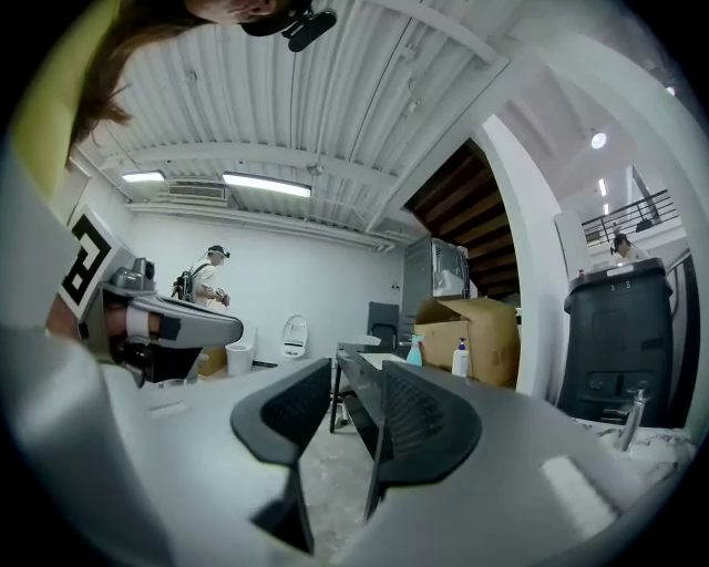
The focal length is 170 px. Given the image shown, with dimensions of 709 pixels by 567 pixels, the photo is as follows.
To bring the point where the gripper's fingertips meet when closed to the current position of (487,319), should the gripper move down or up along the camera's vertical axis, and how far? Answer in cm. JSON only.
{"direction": "down", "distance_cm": 15.4}

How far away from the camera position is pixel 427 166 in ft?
4.785

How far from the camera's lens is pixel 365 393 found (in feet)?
2.155

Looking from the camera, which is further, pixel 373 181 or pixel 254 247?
pixel 254 247

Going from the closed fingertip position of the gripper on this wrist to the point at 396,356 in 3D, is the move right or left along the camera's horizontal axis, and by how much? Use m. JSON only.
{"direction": "right", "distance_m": 0.306}

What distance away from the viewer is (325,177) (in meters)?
2.078

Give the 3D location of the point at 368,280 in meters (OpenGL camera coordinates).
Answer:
(0.231, -0.007, -3.317)

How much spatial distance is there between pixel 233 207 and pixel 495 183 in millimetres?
3937

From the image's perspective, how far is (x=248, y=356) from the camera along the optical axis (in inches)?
85.48

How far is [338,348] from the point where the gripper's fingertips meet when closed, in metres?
1.314

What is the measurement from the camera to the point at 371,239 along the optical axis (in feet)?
9.797

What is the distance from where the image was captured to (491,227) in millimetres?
1641

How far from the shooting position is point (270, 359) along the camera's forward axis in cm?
249.1

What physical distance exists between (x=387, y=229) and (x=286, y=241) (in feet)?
6.190

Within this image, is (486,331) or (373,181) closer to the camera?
(486,331)

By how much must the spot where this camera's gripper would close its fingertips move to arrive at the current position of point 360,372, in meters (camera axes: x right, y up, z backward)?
(0.026, -0.410, -0.669)

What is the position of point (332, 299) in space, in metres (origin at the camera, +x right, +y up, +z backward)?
(-0.437, -0.351, -3.020)

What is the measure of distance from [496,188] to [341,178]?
1912 millimetres

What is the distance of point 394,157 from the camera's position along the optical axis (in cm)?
165.8

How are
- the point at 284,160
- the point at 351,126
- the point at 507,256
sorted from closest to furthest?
the point at 351,126 → the point at 284,160 → the point at 507,256

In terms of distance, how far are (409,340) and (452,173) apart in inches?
73.64

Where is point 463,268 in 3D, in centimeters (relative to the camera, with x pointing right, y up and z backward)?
(113.4, 12.6, -159.9)

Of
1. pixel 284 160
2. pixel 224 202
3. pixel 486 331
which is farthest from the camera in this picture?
pixel 224 202

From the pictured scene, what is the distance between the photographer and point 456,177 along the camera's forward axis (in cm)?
152.6

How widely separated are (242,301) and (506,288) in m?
4.292

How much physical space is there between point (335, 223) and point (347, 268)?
928 mm

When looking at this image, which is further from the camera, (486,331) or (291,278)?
(291,278)
